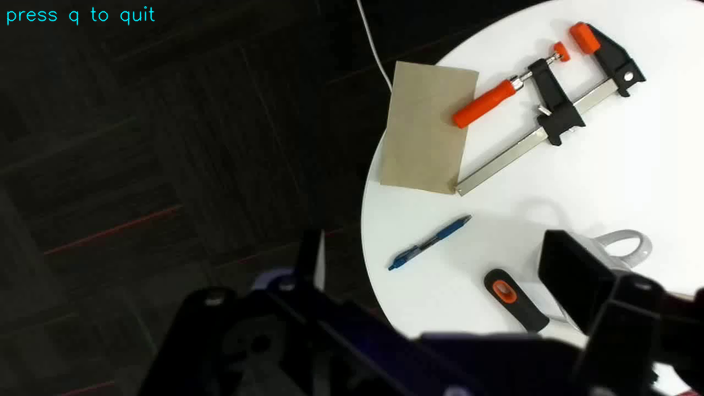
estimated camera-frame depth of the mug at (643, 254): 50.2 cm.
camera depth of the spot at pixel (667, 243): 54.9 cm.
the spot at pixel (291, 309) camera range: 10.4 cm.
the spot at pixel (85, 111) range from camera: 136.1 cm.
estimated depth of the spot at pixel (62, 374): 177.1 cm.
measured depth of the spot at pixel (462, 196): 56.0 cm.
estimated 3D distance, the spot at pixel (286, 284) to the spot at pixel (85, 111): 156.4 cm.
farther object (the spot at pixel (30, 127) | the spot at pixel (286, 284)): The spot at pixel (30, 127).
